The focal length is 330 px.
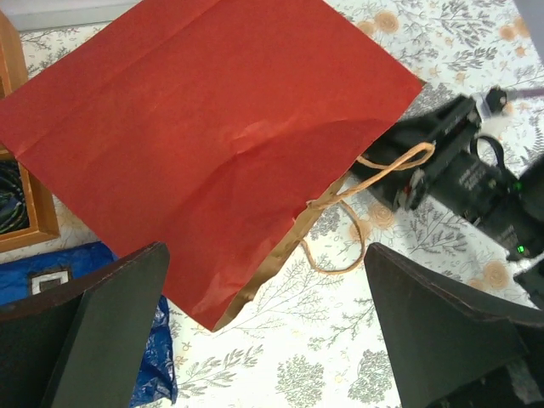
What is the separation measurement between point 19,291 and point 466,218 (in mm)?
443

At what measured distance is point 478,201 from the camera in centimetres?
30.6

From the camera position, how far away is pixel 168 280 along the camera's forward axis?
23.0 centimetres

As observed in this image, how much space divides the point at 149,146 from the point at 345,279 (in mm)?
275

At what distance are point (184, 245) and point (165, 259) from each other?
0.090m

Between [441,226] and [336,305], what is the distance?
0.611 feet

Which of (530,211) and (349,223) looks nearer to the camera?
(530,211)

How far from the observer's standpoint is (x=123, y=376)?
107 millimetres

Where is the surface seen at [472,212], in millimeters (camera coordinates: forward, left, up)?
(314, -190, -4)

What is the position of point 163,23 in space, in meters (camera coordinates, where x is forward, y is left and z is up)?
(0.298, 0.101, 0.169)

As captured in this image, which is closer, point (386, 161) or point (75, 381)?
point (75, 381)

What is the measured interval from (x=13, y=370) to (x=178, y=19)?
0.316 m

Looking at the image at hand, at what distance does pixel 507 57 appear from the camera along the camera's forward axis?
0.538 m

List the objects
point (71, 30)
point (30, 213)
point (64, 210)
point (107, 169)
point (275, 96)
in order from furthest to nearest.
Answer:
point (71, 30)
point (64, 210)
point (30, 213)
point (275, 96)
point (107, 169)

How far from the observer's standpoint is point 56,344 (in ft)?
0.242

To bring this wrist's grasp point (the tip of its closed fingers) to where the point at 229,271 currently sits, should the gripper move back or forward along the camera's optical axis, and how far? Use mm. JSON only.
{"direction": "forward", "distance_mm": 79}

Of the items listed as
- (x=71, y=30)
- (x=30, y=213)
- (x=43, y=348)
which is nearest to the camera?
(x=43, y=348)

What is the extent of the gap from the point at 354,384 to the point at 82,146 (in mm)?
376

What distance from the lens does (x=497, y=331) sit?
0.065m

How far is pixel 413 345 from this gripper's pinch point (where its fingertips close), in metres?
0.071

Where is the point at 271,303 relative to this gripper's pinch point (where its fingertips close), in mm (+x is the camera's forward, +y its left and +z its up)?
(238, -1, -93)

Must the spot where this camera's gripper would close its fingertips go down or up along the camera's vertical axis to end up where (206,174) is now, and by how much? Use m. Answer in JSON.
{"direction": "up", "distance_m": 0.045}

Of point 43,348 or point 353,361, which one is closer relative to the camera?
point 43,348

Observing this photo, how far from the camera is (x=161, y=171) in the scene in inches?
10.13

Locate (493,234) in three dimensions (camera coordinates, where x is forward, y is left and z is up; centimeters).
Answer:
(31.0, -20.7, -2.4)

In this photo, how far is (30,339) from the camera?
0.066 meters

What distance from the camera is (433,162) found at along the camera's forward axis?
0.308 meters
